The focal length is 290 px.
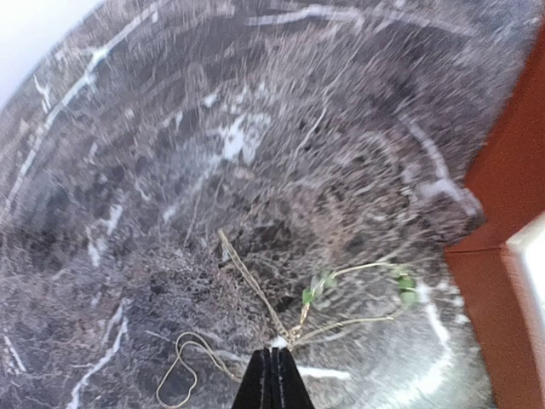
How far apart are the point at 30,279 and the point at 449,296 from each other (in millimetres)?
288

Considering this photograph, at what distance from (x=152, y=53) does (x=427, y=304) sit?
0.244m

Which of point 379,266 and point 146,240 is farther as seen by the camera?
point 146,240

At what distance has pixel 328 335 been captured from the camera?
136 mm

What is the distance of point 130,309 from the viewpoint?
0.511ft

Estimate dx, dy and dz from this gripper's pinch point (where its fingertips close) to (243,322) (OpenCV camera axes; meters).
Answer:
(-0.014, 0.007, 0.052)

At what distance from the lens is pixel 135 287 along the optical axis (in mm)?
158

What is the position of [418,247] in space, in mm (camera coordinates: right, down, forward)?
(79, 22, 135)

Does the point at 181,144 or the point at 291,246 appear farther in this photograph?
the point at 181,144

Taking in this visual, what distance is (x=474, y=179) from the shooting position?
0.264 feet

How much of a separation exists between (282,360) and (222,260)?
77 mm

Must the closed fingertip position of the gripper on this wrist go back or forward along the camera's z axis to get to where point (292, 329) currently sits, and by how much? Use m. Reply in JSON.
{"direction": "forward", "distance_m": 0.047}

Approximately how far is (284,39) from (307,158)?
0.086 metres

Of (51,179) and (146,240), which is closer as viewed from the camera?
(146,240)

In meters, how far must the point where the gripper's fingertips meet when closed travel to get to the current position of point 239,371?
0.061

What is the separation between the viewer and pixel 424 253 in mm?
134

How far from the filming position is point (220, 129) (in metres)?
0.166

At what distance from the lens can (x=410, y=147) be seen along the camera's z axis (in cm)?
14.5

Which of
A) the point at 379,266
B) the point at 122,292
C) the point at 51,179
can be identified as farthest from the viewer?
the point at 51,179

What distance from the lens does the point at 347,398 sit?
12.7cm

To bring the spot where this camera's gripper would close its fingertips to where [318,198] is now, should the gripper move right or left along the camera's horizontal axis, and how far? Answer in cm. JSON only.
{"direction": "right", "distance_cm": 2.5}

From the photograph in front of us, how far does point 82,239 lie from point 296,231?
142 millimetres

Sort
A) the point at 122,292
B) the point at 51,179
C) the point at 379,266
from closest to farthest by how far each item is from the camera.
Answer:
the point at 379,266
the point at 122,292
the point at 51,179

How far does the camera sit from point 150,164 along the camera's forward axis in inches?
6.70

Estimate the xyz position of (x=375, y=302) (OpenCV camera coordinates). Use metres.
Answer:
(0.056, 0.048, 0.135)

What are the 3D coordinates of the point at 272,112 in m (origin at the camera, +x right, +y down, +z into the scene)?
(0.004, -0.053, 0.162)

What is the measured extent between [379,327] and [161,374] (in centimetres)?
12.6
